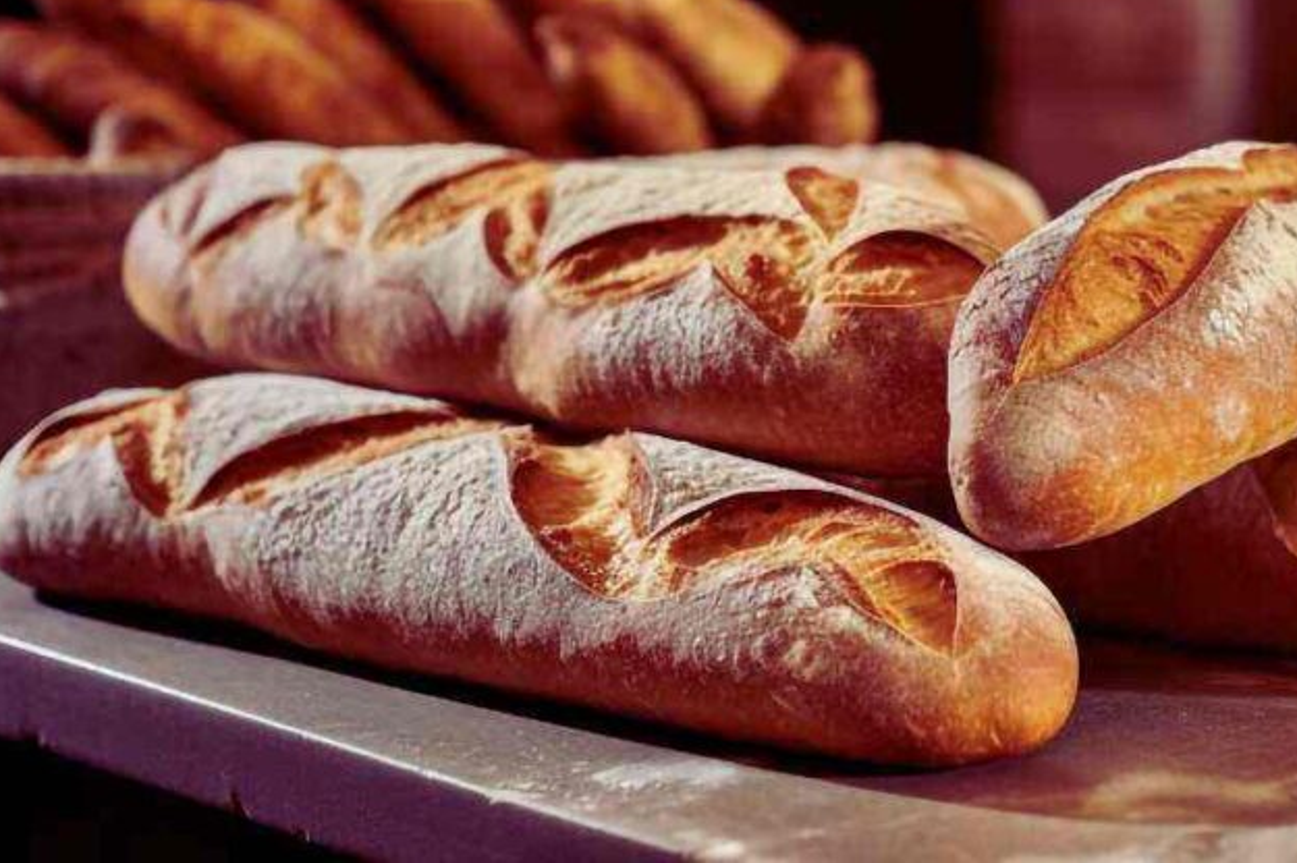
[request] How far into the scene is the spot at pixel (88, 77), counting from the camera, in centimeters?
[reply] 133.6 centimeters
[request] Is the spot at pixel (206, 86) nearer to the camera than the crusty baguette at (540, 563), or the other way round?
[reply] The crusty baguette at (540, 563)
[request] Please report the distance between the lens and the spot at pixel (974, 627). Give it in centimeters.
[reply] 102.2 centimeters
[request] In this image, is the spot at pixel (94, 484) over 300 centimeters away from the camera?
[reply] No
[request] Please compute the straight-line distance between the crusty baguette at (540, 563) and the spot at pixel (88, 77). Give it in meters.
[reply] 0.370 meters
